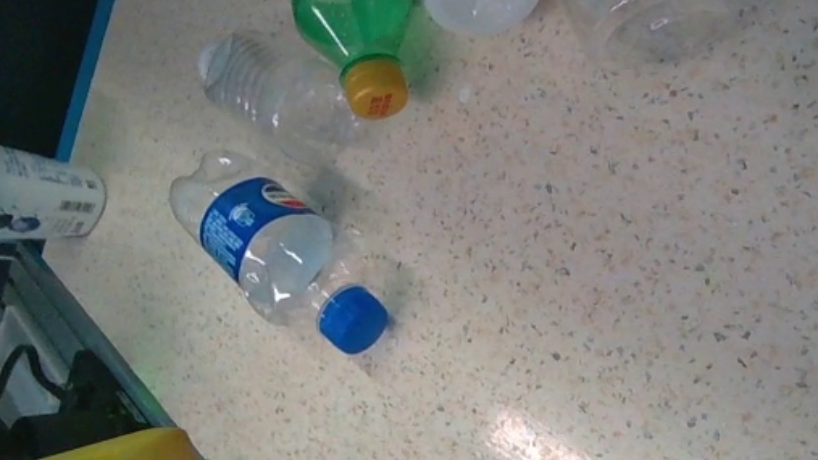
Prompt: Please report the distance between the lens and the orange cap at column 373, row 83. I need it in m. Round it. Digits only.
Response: 0.30

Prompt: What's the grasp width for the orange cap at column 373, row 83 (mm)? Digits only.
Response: 29

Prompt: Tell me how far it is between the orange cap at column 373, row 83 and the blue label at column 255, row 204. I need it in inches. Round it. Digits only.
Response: 4

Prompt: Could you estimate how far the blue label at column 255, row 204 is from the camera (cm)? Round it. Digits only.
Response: 33

